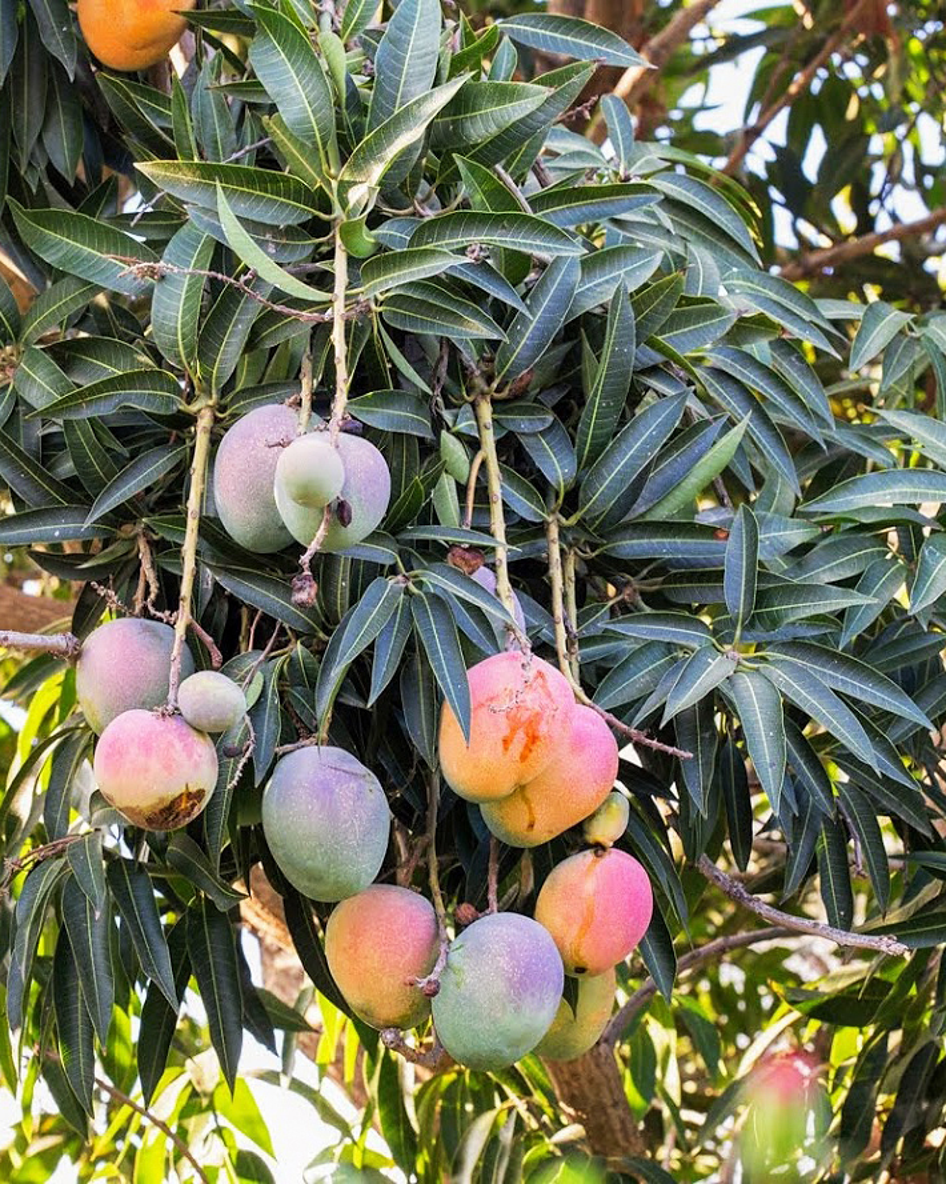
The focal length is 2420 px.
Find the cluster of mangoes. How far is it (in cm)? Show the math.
Position in the image: (148, 732)
Edges: (124, 618), (180, 826)
Size in pixels = √((180 - 124)² + (826 - 618)²) = 215 px
Actual size ≈ 13.3 cm
Depth = focal length × actual size / size in pixels = 2420 × 13.3 / 215 = 149.7 cm
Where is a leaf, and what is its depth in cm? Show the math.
Position in the image: (217, 982)
Edges: (203, 900), (232, 1092)
Size in pixels = √((232 - 203)² + (1092 - 900)²) = 194 px
Actual size ≈ 14.9 cm
Depth = focal length × actual size / size in pixels = 2420 × 14.9 / 194 = 185.9 cm
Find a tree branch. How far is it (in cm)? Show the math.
Position in the image: (798, 922)
Edges: (697, 868), (902, 956)
Size in pixels = √((902 - 697)² + (956 - 868)²) = 223 px
Actual size ≈ 15.0 cm
Depth = focal length × actual size / size in pixels = 2420 × 15.0 / 223 = 162.8 cm
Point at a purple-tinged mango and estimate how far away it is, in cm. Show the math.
Position in the image: (506, 727)
Edges: (460, 796), (548, 663)
Size in pixels = √((548 - 460)² + (796 - 663)²) = 159 px
Actual size ≈ 10.0 cm
Depth = focal length × actual size / size in pixels = 2420 × 10.0 / 159 = 152.2 cm
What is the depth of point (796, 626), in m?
1.77
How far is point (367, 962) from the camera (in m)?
1.57
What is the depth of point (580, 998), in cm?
167.3
